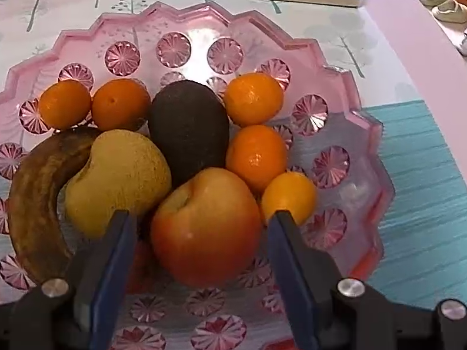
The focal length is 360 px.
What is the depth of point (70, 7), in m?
0.421
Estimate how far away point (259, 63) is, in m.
0.272
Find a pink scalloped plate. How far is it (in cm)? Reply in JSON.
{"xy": [178, 339], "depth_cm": 16.3}
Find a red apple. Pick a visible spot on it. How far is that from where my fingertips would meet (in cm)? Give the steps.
Where the fingertips would meet: at (204, 224), depth ≈ 12.9 cm
Red apple: at (207, 225), depth ≈ 17.8 cm
Ahead = object depth − fingertip depth = 17.8 − 12.9 = 4.9 cm
Right of the fingertips ≈ 0.2 cm
Down from the fingertips ≈ 1.5 cm
Total distance = √(ahead² + right² + down²) = √(4.9² + 0.2² + 1.5²) = 5.1 cm
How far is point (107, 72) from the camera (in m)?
0.287
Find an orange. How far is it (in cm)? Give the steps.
Position in the image: (253, 98)
Opposite edges: (225, 109), (281, 88)
Apparent size = √((281 − 225)² + (109 − 88)²) = 60 px
Actual size ≈ 4.0 cm
Depth = focal length × actual size / apparent size = 360 × 4.0 / 60 = 24.0 cm
